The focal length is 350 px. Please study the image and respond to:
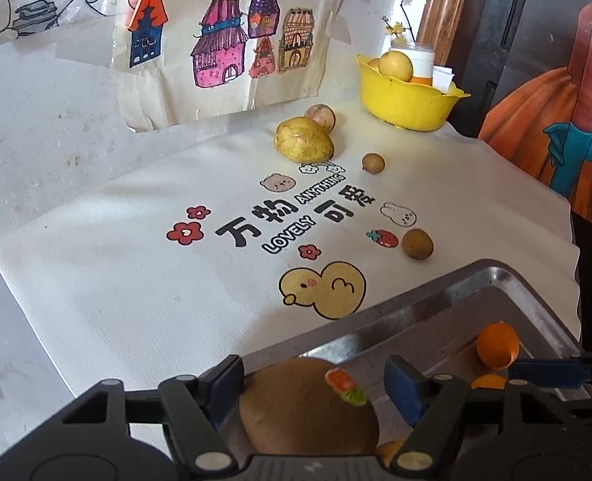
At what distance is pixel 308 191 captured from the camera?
0.363m

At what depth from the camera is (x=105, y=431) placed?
0.062 metres

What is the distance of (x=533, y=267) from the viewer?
327mm

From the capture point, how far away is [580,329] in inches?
10.10

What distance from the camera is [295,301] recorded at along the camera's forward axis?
0.802ft

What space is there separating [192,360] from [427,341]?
0.512 feet

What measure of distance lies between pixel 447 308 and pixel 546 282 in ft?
0.590

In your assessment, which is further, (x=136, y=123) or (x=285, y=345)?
(x=136, y=123)

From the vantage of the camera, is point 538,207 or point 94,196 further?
point 538,207

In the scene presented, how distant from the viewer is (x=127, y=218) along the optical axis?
286 mm

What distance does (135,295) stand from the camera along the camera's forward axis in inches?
8.88

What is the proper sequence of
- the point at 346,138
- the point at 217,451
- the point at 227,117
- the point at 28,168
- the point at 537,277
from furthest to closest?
the point at 346,138 > the point at 227,117 > the point at 537,277 > the point at 28,168 > the point at 217,451

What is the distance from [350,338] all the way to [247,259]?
4.42 inches

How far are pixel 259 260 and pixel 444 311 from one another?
14.9cm

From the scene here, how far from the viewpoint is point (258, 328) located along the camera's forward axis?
0.221 metres

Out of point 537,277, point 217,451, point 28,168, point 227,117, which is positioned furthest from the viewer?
point 227,117

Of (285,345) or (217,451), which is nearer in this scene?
(217,451)

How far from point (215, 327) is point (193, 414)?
0.142 m

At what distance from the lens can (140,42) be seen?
27.6 cm

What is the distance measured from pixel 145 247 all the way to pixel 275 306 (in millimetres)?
119

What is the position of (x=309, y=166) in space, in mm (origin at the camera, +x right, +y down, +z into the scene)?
(16, -90, 410)

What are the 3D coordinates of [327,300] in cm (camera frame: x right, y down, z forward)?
(2.3, 4.4, 24.9)

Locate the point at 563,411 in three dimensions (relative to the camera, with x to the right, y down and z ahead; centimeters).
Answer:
(7.0, 4.3, 6.1)
